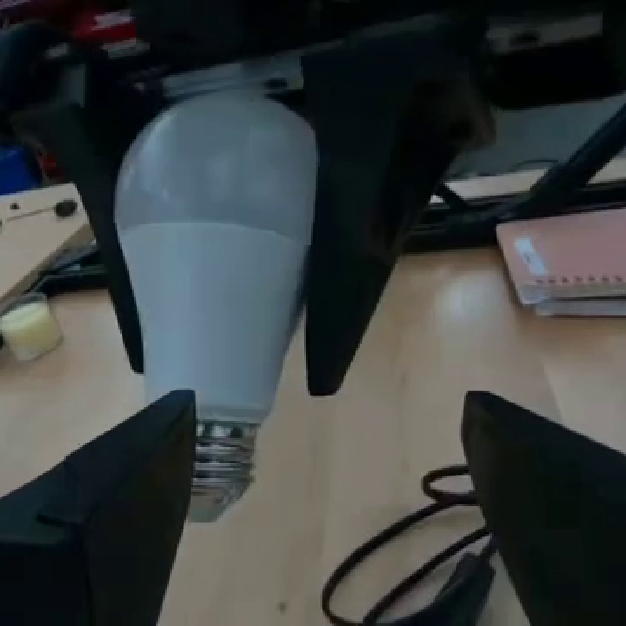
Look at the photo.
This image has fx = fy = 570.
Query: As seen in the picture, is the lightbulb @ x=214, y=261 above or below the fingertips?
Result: In the picture, the lightbulb @ x=214, y=261 is above the fingertips.
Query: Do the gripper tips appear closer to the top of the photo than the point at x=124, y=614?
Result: Yes.
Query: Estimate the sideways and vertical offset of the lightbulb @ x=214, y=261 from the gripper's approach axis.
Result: Go 25 mm left and 23 mm up.
